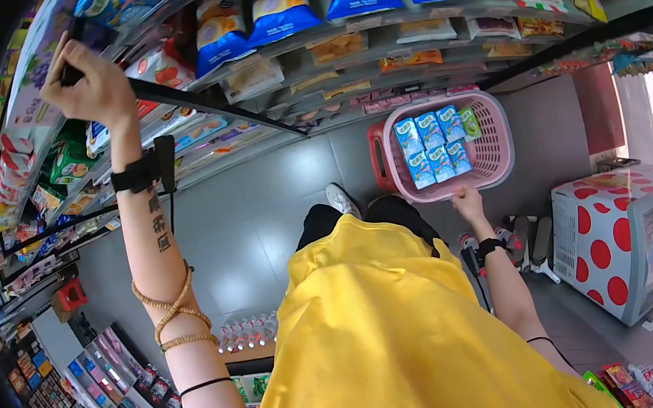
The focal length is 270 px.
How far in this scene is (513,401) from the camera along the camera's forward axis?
14.6 centimetres

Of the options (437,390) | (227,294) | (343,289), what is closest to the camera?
(437,390)

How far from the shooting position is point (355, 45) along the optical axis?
1.578 ft

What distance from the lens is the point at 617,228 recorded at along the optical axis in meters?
0.714

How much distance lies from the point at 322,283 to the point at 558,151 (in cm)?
189.0

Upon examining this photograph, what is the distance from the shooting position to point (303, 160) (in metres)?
1.561

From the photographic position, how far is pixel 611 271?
766mm

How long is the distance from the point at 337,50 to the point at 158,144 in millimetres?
386

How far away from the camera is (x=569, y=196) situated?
1.103m

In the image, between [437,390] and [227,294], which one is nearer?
[437,390]

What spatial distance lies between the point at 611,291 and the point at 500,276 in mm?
1263

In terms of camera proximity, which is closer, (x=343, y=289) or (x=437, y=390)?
(x=437, y=390)

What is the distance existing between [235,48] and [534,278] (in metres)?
2.216

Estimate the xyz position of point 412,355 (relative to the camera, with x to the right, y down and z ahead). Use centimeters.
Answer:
(7.7, 14.7, 21.9)

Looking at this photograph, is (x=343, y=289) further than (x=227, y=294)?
No

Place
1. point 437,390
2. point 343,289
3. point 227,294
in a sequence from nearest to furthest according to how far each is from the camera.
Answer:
point 437,390, point 343,289, point 227,294

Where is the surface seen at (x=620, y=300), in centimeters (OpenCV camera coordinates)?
(150.8, 50.6, 67.1)

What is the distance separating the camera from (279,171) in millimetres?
1602

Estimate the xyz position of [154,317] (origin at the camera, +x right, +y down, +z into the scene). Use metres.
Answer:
(-0.242, 0.144, 0.284)

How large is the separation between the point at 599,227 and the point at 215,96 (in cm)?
175.0

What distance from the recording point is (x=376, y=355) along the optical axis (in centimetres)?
23.4

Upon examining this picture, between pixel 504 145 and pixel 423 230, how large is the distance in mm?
481

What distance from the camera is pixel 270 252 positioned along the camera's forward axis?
1706 mm
